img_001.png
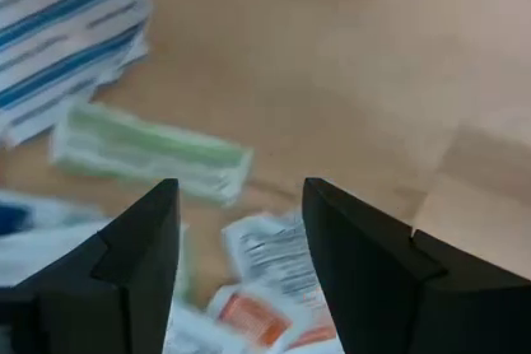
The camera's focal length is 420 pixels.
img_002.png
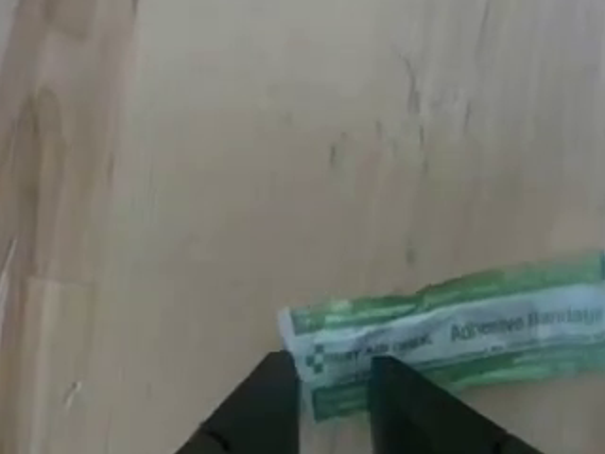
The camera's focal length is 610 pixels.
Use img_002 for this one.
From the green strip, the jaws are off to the left as seen in the photo.
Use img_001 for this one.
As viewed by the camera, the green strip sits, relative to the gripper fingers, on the left.
